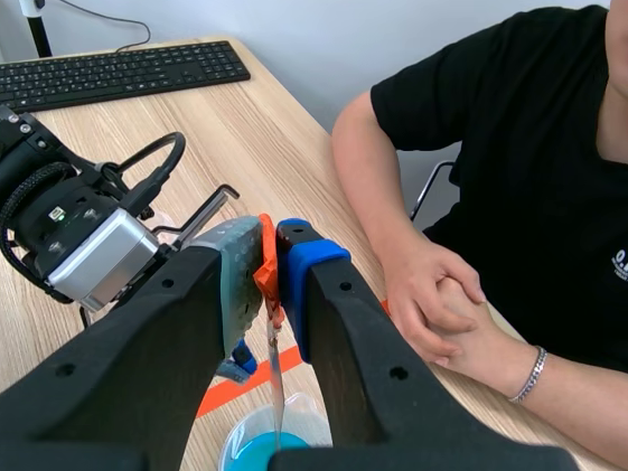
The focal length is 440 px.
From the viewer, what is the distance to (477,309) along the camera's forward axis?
1.533 feet

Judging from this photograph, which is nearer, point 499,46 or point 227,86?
point 499,46

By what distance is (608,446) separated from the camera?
1.417ft

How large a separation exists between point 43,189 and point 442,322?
36.2 cm

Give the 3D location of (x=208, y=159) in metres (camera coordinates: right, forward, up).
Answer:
(-0.154, 0.637, 0.111)

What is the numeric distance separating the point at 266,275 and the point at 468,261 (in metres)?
0.668

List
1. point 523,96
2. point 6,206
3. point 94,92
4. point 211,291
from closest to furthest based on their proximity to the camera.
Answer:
point 211,291 < point 6,206 < point 523,96 < point 94,92

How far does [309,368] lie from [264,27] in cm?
68.7

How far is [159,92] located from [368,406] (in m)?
0.754

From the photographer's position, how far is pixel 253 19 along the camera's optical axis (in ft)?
2.784

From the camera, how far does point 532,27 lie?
1.707 ft

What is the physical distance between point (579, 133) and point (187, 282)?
53.9 cm

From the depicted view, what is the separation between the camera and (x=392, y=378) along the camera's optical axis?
0.065m

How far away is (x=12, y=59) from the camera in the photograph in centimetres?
98.7

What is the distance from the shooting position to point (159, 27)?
0.891 meters

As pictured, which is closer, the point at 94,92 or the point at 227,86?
the point at 94,92

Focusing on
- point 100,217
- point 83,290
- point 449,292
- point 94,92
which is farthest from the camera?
point 94,92

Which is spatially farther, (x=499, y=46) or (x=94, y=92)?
(x=94, y=92)

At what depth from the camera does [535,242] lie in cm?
58.8

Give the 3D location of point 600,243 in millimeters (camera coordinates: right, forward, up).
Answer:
(343, 521, -9)

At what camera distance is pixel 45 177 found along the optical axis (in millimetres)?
262

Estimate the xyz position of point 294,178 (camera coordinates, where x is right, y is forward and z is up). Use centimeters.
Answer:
(-2.8, 64.3, 8.4)

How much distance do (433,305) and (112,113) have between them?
550mm
